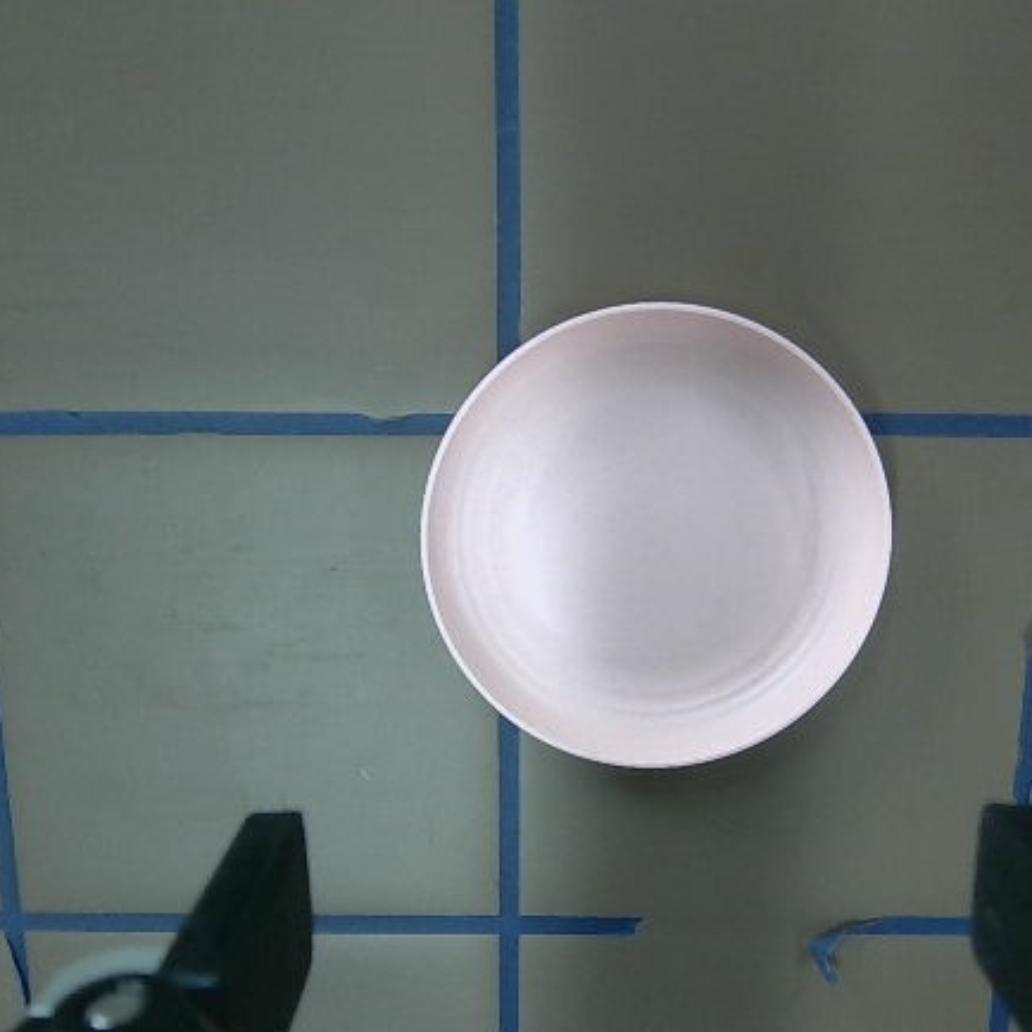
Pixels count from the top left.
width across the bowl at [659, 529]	20 centimeters
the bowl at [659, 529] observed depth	49 centimeters
